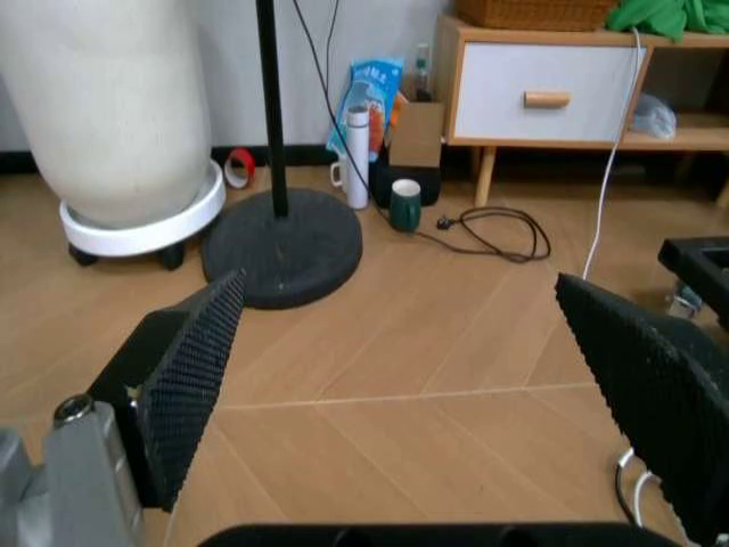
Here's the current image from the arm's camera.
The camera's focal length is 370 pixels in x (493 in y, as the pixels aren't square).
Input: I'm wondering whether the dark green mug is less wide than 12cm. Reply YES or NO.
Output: YES
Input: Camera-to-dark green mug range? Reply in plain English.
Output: Roughly 101.8cm from the viewpoint.
